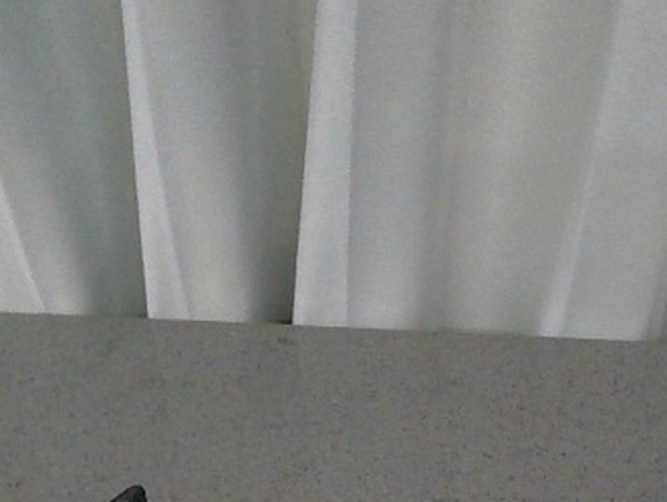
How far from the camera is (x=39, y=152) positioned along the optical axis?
625 millimetres

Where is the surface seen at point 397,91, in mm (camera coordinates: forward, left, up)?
(562, -45, 107)

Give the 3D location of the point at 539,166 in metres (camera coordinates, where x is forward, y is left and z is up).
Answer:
(0.598, -0.153, 0.062)

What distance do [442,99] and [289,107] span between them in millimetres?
118

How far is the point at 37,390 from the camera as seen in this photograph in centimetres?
59.3

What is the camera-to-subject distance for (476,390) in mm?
584

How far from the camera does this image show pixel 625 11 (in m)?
0.522

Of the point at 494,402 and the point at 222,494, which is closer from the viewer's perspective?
the point at 222,494

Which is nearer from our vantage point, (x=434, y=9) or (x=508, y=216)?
(x=434, y=9)

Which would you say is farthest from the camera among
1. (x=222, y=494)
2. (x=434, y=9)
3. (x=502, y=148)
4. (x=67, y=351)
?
(x=67, y=351)

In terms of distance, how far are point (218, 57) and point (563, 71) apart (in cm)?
23.8

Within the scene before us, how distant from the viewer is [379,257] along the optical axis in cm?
62.9

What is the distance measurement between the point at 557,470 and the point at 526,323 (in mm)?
182

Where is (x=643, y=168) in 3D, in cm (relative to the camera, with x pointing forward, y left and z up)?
(57.4, -22.5, 6.0)

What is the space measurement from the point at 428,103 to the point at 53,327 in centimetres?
35.2

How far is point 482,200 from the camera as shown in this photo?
0.618 m

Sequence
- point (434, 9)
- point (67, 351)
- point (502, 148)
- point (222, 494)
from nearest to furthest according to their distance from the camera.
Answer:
point (222, 494)
point (434, 9)
point (502, 148)
point (67, 351)

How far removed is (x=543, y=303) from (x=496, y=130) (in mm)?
150

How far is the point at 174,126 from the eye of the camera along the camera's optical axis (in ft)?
1.921

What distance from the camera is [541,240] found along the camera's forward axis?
24.54 inches

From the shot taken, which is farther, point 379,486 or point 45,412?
point 45,412

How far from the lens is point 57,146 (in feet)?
2.075

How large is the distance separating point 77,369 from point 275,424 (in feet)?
0.550
